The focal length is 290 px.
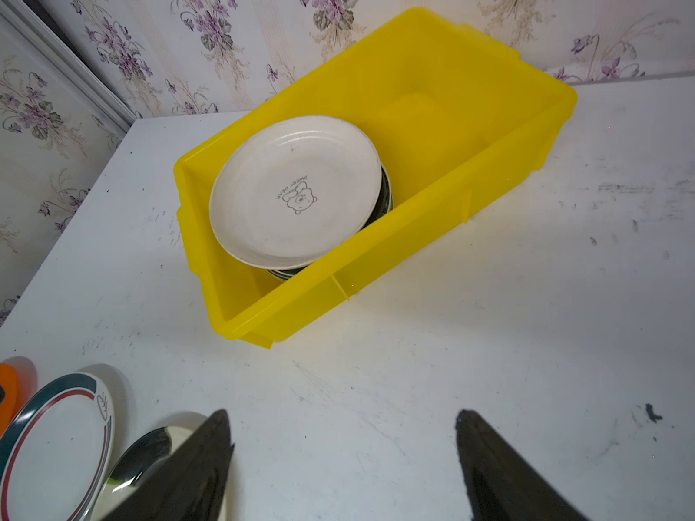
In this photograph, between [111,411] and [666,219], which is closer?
[666,219]

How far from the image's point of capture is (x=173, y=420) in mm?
324

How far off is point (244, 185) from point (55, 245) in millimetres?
444

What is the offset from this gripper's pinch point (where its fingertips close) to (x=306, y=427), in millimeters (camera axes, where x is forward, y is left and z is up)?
(191, 37, -103)

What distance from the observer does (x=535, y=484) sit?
6.6 cm

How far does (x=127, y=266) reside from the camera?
44.6 cm

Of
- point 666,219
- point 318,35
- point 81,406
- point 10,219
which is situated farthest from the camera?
point 10,219

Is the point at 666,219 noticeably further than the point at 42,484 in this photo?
No

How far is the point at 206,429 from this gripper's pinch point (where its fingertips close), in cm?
4.1

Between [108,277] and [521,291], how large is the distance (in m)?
0.564

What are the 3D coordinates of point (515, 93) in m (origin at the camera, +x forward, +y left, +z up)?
(0.294, -0.167, 0.156)

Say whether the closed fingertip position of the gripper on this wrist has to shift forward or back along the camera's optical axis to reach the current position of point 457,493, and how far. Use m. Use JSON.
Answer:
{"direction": "forward", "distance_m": 0.143}

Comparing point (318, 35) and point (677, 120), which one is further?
point (318, 35)

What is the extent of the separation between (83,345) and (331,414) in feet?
1.236

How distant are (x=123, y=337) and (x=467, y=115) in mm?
529

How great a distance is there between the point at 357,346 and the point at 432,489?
126mm

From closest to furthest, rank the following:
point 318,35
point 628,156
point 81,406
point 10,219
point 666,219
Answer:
point 666,219 < point 628,156 < point 81,406 < point 318,35 < point 10,219

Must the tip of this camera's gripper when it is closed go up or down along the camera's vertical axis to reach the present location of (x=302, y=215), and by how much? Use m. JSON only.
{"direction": "up", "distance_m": 0.097}

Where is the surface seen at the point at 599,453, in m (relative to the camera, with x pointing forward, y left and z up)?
(0.227, -0.191, -0.137)

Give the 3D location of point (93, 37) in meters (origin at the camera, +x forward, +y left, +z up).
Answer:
(0.539, 0.482, 0.395)

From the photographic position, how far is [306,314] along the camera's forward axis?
1.005 ft

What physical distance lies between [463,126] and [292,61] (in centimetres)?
29.6

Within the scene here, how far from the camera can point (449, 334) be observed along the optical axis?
0.948ft

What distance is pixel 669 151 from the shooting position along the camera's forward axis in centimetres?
31.0

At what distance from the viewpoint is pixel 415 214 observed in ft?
0.812

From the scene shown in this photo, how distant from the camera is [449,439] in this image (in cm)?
25.3

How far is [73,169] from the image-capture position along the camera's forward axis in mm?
587
